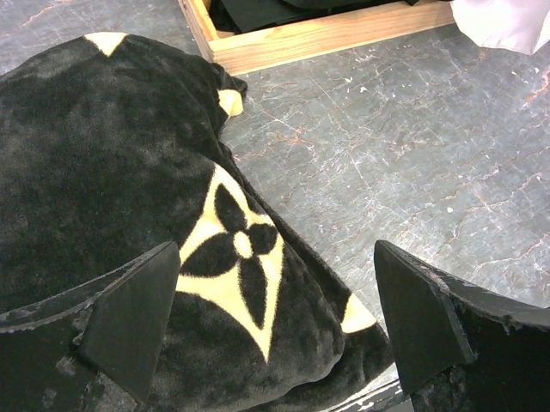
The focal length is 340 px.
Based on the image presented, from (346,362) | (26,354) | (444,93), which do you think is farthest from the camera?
(444,93)

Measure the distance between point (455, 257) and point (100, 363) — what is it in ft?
1.356

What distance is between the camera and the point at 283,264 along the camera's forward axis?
29.9cm

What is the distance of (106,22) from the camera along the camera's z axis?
447 millimetres

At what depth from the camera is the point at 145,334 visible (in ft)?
0.360

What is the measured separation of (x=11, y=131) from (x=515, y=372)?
1.041ft

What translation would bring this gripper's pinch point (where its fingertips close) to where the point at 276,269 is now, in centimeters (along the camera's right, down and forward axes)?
(-0.1, 3.7, 14.1)

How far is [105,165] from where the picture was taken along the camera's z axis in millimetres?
255

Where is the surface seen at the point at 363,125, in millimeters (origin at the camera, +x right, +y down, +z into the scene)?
(113, -108, 451)

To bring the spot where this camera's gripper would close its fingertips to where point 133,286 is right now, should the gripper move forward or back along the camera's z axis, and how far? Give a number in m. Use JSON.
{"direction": "back", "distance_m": 0.048}

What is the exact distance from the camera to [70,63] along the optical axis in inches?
10.93

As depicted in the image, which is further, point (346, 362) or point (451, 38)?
point (451, 38)

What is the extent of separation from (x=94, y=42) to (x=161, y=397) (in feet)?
0.991

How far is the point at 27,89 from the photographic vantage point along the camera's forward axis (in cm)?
26.0

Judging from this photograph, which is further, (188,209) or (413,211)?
(413,211)

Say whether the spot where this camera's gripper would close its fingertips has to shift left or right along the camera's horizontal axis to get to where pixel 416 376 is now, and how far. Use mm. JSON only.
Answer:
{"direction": "right", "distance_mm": 45}

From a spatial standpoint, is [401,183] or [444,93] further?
[444,93]

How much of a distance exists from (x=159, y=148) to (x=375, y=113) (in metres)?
0.310

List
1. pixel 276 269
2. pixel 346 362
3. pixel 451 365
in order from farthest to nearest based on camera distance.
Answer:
pixel 346 362 → pixel 276 269 → pixel 451 365

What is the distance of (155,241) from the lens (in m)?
0.256

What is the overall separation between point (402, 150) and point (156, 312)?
403 mm

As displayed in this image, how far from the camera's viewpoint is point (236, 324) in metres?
0.259

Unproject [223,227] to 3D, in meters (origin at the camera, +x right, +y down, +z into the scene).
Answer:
(-0.047, 0.019, 0.279)

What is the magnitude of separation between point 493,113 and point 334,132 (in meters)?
0.256

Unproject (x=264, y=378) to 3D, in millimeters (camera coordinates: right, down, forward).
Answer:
(-13, 136, 263)

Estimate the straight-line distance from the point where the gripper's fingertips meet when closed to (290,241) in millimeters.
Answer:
227

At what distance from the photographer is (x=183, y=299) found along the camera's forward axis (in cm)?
25.0
